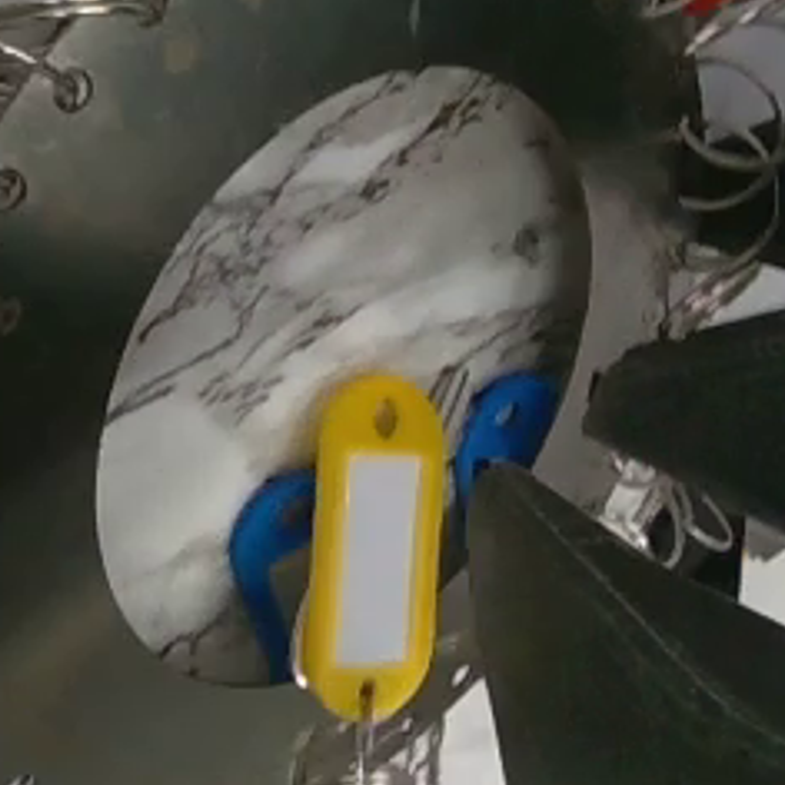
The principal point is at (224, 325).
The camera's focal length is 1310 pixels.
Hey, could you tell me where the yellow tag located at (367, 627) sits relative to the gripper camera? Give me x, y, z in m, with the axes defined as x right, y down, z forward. 0.020, 0.043, 0.186
